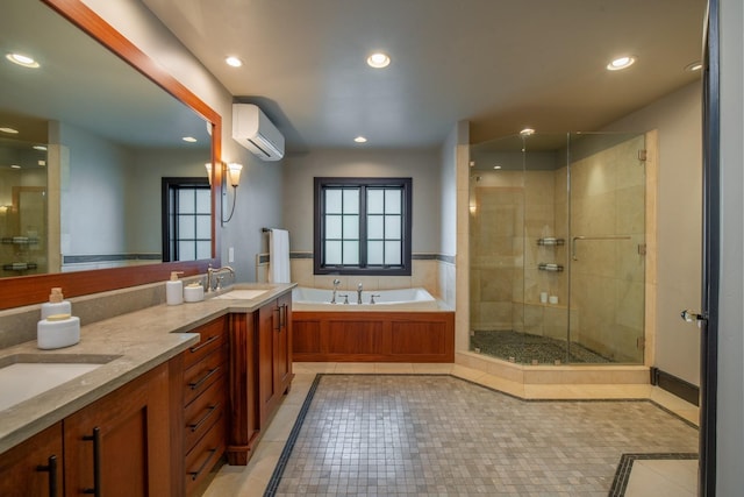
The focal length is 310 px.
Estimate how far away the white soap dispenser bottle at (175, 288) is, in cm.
173.9
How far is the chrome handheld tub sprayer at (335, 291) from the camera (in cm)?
422.1
